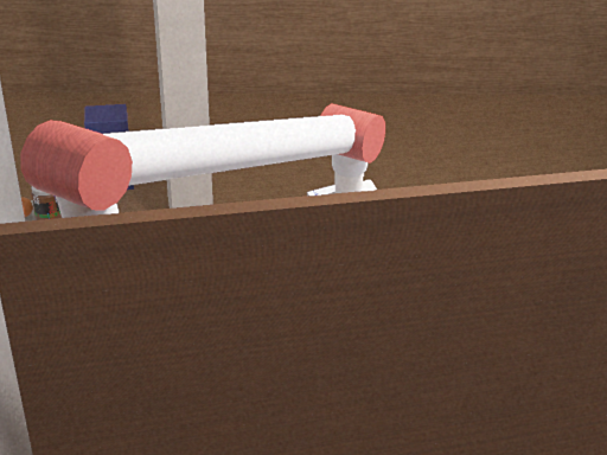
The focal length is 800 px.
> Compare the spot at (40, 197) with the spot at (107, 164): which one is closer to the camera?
the spot at (107, 164)
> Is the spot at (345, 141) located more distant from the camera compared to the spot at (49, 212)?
no
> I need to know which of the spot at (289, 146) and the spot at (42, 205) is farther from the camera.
the spot at (42, 205)
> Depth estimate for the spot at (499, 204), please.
768mm
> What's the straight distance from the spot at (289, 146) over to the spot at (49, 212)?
1450mm
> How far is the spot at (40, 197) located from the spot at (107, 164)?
1593mm
